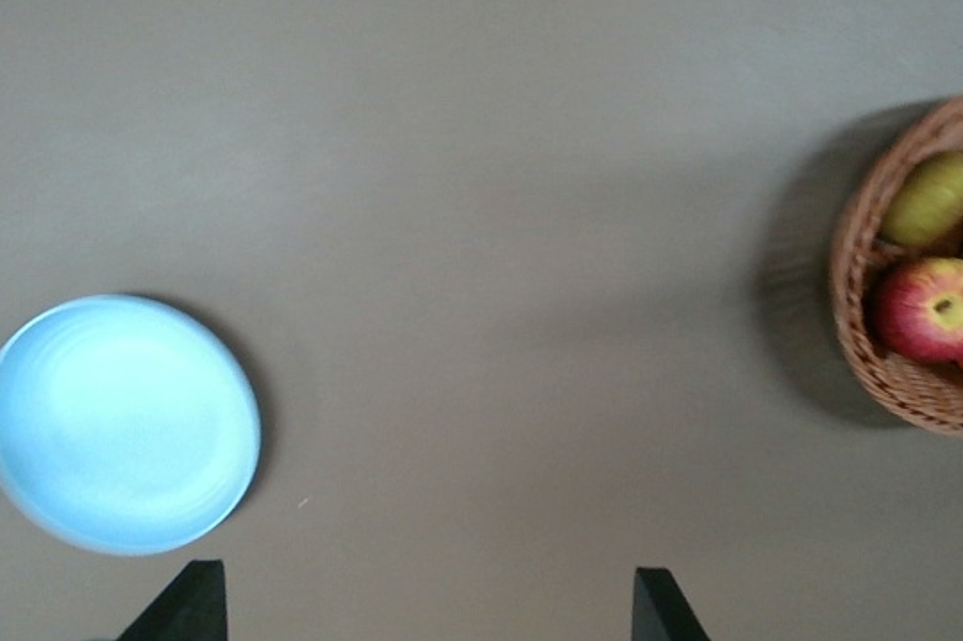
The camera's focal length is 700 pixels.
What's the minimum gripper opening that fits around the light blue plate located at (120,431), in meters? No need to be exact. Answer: 0.20 meters
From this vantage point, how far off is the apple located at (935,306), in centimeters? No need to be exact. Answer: 46 centimeters
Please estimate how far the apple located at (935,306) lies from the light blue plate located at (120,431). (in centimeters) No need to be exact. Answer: 59 centimeters
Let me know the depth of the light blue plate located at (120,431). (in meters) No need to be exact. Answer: 0.53 meters
